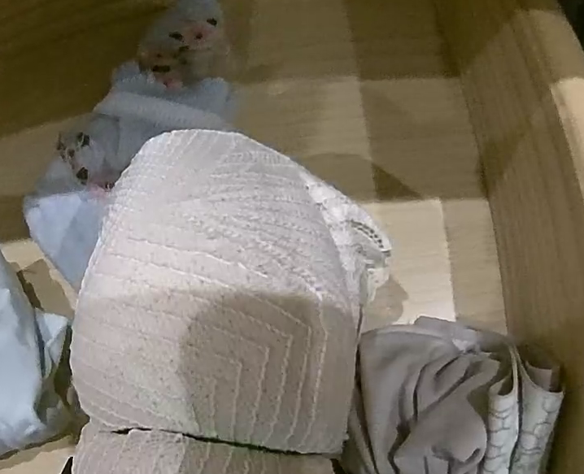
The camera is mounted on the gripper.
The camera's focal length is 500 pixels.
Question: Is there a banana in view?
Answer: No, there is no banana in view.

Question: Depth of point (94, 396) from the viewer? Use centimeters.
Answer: 9.3 centimeters

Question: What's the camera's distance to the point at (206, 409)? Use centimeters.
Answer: 9.0 centimeters

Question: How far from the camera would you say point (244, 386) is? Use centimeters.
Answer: 9.2 centimeters

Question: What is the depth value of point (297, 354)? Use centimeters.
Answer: 9.7 centimeters

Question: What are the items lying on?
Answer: They are lying on a light wooden surface with a raised wooden side, like the inside of a drawer or box.

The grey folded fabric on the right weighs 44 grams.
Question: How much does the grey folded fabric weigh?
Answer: 44 grams

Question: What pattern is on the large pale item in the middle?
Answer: It has raised, stitched-looking lines, some of them forming nested angles.

